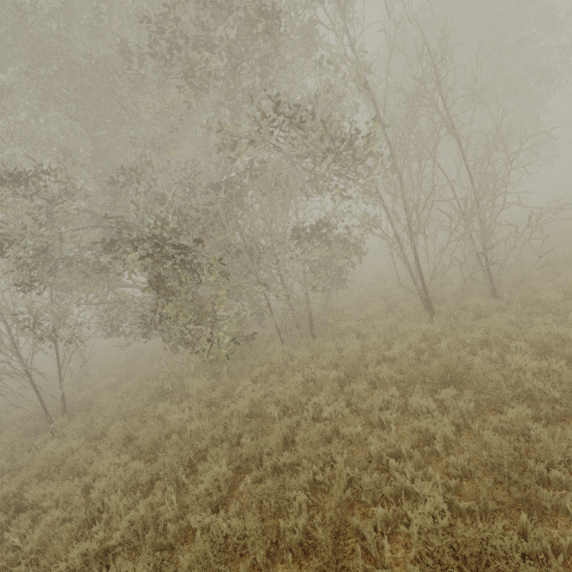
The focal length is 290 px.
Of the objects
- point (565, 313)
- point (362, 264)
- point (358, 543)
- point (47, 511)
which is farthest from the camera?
point (362, 264)

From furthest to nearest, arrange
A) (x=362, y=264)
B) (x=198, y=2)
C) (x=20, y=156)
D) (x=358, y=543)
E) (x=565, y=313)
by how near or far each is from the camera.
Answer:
(x=362, y=264) → (x=20, y=156) → (x=565, y=313) → (x=198, y=2) → (x=358, y=543)

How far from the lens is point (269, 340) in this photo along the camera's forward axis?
35.3ft

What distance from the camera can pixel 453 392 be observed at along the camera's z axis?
531cm

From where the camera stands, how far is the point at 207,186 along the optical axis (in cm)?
830

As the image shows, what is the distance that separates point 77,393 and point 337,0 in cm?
1577

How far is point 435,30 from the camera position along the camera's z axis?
1738 cm

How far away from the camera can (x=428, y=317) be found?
8.85 meters

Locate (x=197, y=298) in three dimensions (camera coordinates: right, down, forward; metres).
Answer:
(-2.23, 0.33, 7.18)

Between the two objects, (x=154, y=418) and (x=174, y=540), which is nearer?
(x=174, y=540)

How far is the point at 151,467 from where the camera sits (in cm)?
568

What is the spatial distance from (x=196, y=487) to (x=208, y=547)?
1.22m

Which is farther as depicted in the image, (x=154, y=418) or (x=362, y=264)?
(x=362, y=264)

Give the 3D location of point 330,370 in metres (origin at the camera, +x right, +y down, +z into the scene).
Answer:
(1.11, 2.12, 7.16)

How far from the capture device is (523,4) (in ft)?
52.3

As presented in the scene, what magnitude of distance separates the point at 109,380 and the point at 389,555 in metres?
11.4

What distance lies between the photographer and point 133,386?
10.5 meters

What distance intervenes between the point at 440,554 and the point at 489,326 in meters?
5.66

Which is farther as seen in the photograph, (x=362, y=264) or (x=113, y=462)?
(x=362, y=264)

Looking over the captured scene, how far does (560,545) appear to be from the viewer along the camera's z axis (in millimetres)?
2818

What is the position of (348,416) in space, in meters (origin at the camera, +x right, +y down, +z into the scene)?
(1.29, 2.69, 5.92)

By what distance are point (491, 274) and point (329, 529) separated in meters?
8.31

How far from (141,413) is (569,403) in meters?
9.34
